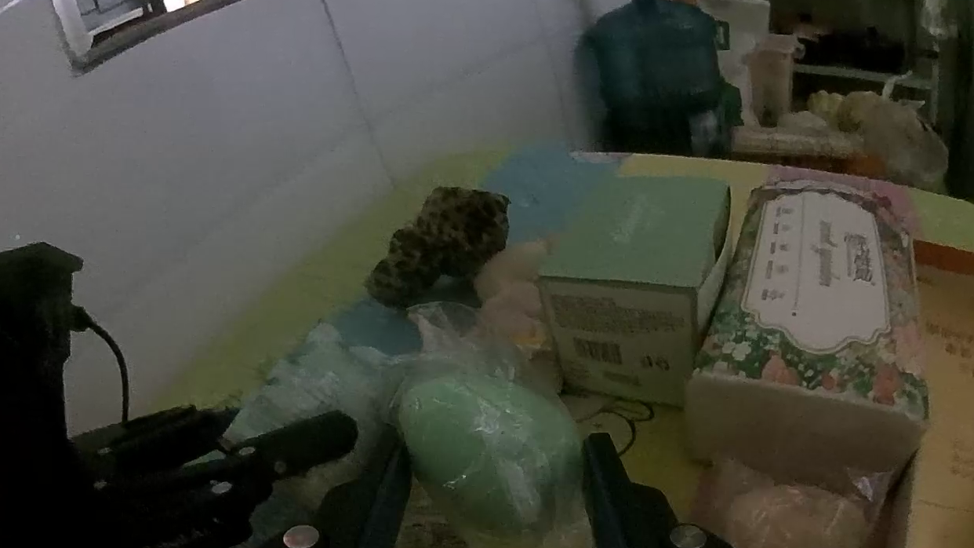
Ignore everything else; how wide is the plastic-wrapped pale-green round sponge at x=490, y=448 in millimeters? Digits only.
40
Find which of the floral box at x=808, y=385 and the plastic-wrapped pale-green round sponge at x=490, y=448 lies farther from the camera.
floral box
